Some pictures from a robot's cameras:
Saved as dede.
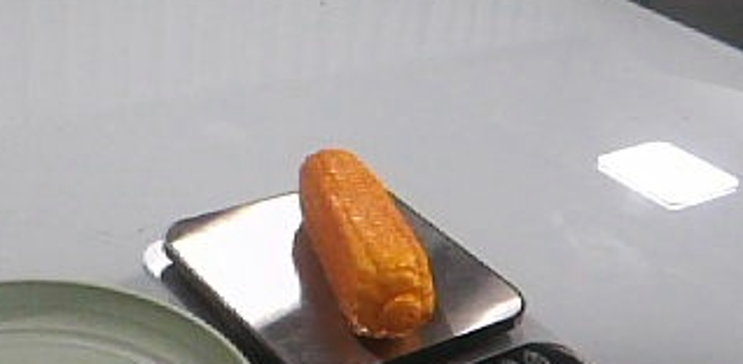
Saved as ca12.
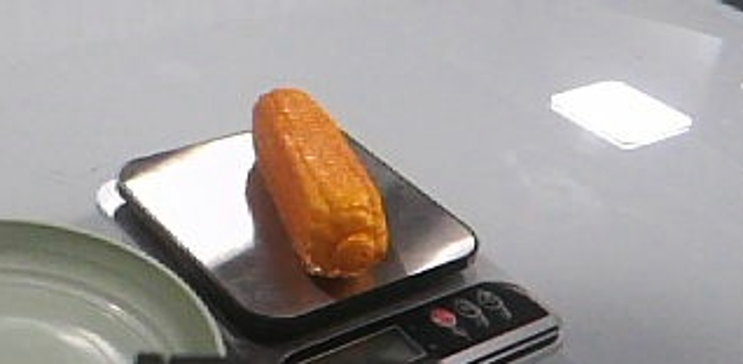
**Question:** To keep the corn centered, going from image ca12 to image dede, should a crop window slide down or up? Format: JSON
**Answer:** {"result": "down"}

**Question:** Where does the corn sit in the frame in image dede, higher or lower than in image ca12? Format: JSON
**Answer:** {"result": "lower"}

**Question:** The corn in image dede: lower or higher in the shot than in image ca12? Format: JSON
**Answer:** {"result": "lower"}

